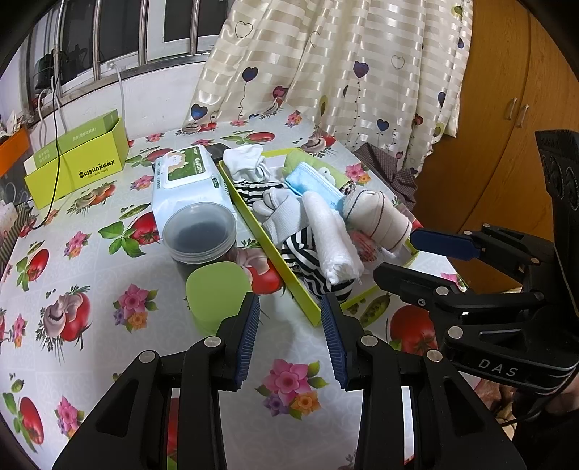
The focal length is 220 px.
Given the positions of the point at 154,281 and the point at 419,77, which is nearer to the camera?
the point at 154,281

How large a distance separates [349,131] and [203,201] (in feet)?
2.356

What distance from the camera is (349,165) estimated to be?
1.298 ft

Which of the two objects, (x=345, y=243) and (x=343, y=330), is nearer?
(x=343, y=330)

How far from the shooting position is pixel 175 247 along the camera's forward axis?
0.583 ft

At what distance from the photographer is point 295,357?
0.594 ft

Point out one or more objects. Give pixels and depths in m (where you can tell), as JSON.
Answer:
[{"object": "green-capped jar", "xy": [217, 287], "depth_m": 0.154}, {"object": "curtain", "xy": [325, 72], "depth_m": 0.526}, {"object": "wooden cupboard", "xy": [506, 108]}, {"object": "shallow lime-green tray", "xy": [267, 243], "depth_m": 0.229}, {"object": "blue face mask", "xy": [313, 181], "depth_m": 0.261}, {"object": "rolled white towel", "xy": [331, 239], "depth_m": 0.191}]

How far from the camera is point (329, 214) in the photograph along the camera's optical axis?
217 mm

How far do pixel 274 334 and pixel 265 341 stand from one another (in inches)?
0.40

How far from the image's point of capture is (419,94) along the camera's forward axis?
0.587 meters

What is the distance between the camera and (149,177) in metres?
0.352

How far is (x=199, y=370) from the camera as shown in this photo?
0.061m

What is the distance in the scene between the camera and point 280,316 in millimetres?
208

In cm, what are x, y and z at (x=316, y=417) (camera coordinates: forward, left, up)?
(14.3, -2.4, -14.5)

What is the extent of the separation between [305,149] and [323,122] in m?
0.254

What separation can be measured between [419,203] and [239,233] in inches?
39.12

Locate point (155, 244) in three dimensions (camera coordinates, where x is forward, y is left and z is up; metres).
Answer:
(0.249, 0.169, -0.001)

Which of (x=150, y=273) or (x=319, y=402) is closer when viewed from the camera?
(x=319, y=402)
